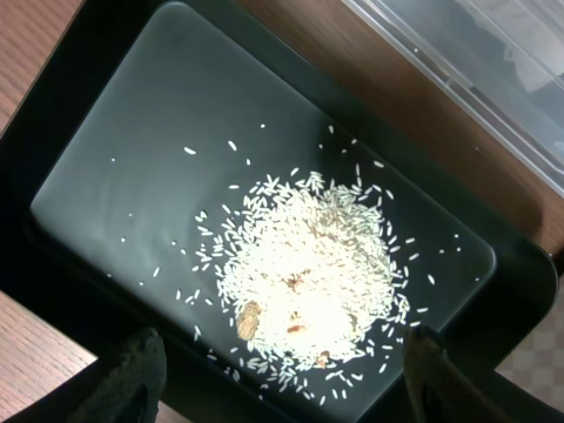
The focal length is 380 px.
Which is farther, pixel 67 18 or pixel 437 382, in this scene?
pixel 67 18

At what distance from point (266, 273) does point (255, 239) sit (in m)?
0.02

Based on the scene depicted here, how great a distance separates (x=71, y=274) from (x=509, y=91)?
27.3 cm

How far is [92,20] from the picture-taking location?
18.2 centimetres

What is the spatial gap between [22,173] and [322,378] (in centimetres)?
21.5

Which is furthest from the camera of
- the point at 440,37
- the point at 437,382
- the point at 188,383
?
the point at 188,383

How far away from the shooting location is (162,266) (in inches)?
9.14

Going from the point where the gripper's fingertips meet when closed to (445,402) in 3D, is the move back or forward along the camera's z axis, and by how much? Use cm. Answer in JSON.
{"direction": "back", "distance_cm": 2.8}

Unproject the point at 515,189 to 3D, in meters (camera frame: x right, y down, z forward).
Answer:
(0.137, -0.013, 0.223)

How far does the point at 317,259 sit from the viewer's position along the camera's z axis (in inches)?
8.87

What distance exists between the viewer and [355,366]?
24.1cm

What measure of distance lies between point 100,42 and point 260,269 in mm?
151

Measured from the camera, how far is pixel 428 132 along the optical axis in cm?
21.8

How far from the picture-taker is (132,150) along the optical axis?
0.22 m

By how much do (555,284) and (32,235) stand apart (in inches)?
11.50

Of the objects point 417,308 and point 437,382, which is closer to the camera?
point 437,382

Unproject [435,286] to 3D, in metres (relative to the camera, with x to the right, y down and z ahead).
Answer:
(0.093, 0.045, 0.231)

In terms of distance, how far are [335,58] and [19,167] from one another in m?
0.18

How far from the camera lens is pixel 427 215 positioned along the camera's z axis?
223 mm

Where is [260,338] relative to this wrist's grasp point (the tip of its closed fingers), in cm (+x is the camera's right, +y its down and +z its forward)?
(-1.2, 4.5, 14.2)

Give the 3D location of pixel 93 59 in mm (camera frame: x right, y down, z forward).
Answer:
(-100, -80, 200)

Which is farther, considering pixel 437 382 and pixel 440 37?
pixel 440 37

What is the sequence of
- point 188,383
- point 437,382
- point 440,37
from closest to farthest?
1. point 437,382
2. point 440,37
3. point 188,383

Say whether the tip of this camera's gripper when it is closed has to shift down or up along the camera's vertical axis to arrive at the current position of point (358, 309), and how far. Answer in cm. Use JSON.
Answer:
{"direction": "down", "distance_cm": 2.6}

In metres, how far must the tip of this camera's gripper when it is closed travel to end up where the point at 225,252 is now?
0.14

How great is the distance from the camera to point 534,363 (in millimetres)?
238

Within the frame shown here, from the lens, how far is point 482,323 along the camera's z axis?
22.1cm
